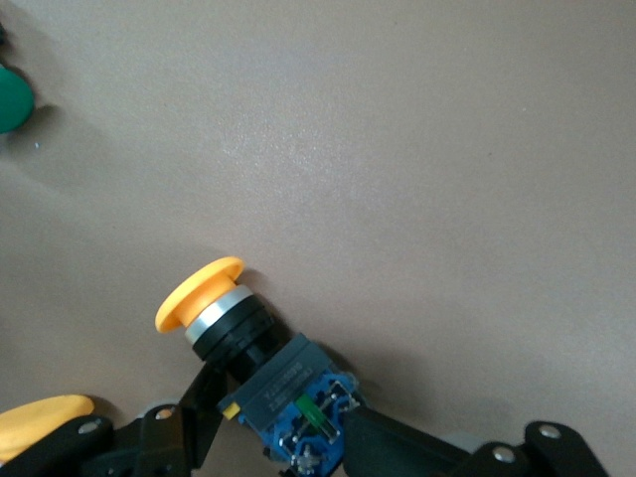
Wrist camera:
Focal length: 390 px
In a frame centered on the green cap located at [16, 94] with image x pointing right, is the x coordinate of the orange-yellow-capped push button located at [213, 280] positive or negative?
Answer:
Positive
Would denying that the green cap located at [16, 94] is to the right of the orange-yellow-capped push button located at [213, 280] be a mistake?
Answer:
No
